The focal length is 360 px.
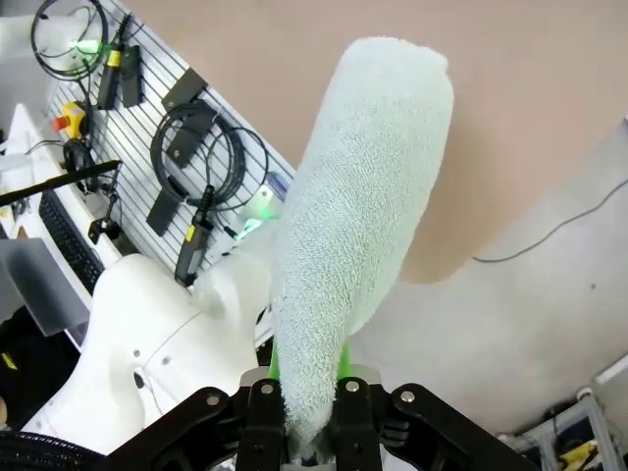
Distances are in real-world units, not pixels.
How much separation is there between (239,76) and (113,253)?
610 mm

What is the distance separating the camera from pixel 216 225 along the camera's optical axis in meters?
0.74

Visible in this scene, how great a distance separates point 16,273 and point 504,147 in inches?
46.76

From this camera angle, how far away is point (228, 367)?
0.39m

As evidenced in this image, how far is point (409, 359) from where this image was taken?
155.7 cm

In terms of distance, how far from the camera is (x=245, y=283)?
1.645 feet

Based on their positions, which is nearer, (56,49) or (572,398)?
(56,49)

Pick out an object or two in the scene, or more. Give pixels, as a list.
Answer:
- sage-green cone towel [353, 217]

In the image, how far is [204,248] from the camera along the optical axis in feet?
2.50

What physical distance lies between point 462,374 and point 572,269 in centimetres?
69.4

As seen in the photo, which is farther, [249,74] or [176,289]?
[249,74]

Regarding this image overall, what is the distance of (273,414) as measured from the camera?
0.09m

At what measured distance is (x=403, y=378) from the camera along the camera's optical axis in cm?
160.0

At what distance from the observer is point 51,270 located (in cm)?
92.0

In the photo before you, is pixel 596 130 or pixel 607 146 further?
pixel 607 146

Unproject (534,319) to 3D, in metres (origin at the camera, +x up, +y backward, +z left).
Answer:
(-0.323, -1.296, -0.936)

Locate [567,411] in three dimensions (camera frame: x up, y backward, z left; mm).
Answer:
(-810, -1265, -1218)

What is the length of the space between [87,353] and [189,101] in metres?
0.55
